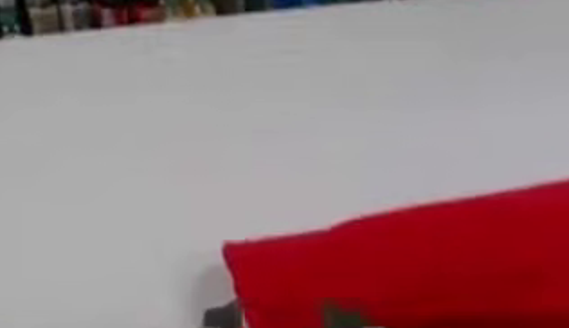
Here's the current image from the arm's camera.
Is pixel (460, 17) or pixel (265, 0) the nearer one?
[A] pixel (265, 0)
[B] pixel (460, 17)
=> [B]
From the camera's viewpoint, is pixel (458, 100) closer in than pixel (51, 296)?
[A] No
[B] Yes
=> [A]
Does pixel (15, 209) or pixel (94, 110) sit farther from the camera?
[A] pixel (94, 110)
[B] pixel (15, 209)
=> [A]
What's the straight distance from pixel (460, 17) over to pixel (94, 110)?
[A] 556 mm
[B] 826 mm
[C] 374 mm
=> [C]
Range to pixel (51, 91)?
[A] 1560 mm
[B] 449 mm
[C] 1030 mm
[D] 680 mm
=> [B]
